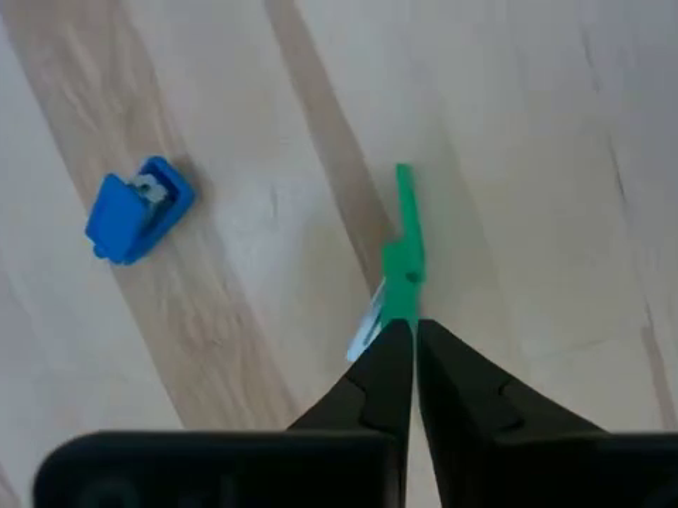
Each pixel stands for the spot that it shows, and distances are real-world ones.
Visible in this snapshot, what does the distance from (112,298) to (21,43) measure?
9.6cm

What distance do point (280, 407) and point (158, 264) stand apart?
0.071 metres

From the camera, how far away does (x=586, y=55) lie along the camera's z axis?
5.46 inches

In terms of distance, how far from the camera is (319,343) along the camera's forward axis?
0.560ft

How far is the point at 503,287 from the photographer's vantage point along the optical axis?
6.14 inches

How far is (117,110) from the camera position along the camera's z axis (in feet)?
0.551

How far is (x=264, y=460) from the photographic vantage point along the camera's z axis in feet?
0.117

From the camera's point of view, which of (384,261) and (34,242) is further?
(34,242)

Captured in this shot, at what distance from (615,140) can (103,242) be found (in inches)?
6.78

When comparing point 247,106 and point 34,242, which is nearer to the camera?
point 247,106

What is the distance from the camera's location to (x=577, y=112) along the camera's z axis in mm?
142

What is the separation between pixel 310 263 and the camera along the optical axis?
16.6 cm

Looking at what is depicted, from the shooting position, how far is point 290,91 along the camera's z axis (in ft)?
0.513

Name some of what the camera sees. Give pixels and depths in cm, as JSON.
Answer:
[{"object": "small blue stapler", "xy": [137, 216], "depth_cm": 14.5}]

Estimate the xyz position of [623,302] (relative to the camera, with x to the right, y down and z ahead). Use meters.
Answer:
(0.098, 0.017, 0.150)

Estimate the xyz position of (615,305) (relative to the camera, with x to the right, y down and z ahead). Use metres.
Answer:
(0.095, 0.018, 0.151)

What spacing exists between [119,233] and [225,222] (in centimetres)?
3.4

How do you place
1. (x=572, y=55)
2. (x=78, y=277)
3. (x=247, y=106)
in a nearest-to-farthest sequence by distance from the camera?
1. (x=572, y=55)
2. (x=247, y=106)
3. (x=78, y=277)
